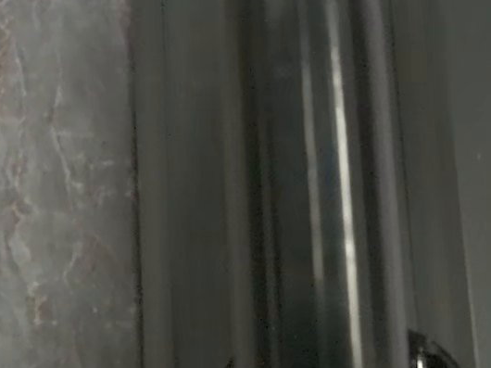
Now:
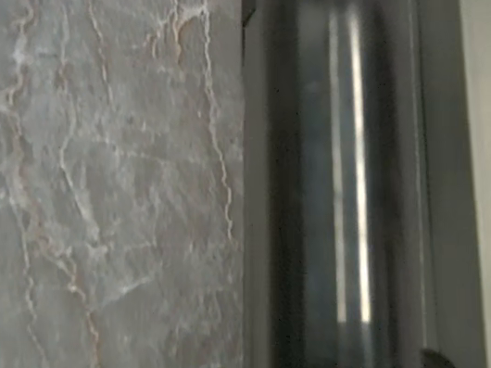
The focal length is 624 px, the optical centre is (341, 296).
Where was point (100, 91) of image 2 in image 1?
out of view
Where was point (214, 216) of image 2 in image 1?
out of view
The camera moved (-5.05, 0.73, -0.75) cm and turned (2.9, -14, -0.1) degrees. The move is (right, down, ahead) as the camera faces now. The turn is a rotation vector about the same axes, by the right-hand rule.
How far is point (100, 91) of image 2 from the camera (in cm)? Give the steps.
Match in image 1: out of view, so can't triangulate
Depth by eye ≈ 17.8 cm
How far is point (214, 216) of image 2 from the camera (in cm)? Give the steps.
Match in image 1: out of view, so can't triangulate
Depth by eye ≈ 19.1 cm
